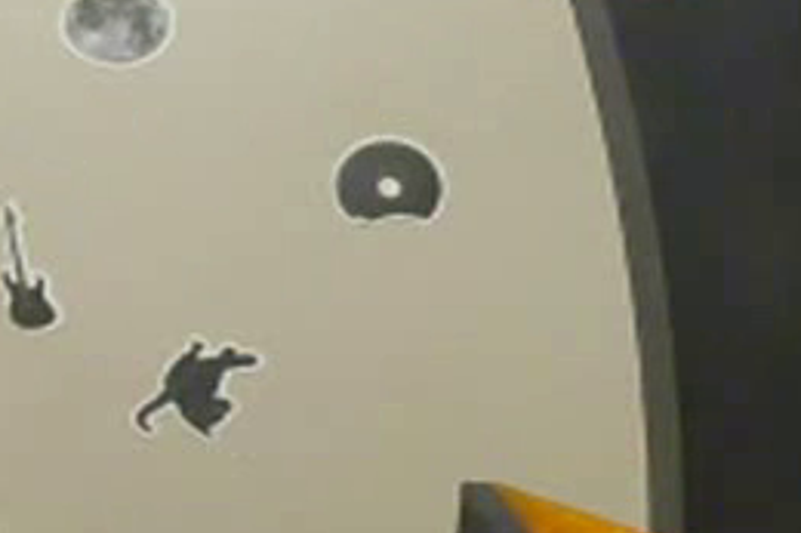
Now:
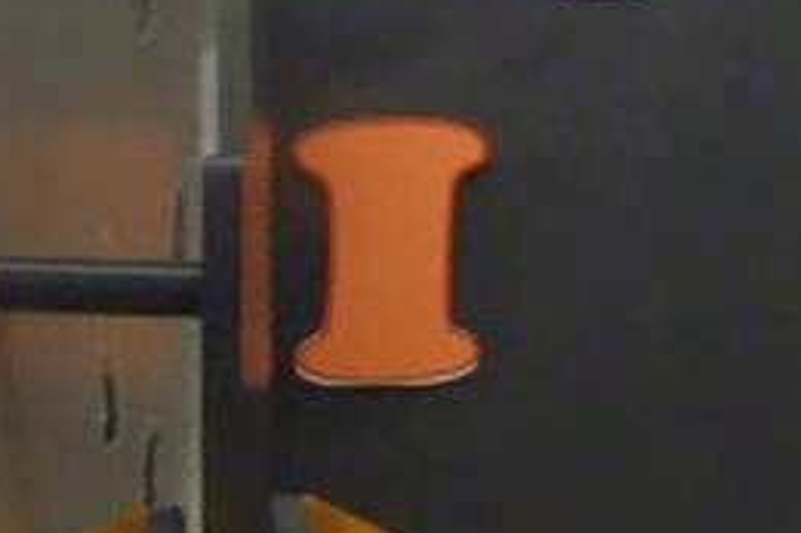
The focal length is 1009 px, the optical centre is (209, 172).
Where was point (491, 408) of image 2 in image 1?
hidden
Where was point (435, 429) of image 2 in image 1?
hidden
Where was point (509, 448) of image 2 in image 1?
hidden
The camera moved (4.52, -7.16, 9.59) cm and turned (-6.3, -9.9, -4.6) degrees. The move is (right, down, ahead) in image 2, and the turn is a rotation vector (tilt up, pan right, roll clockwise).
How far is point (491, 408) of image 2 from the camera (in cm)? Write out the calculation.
In image 1: hidden, so can't triangulate
Estimated depth ≈ 63.4 cm
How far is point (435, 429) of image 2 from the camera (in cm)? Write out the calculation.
In image 1: hidden, so can't triangulate
Estimated depth ≈ 63.4 cm
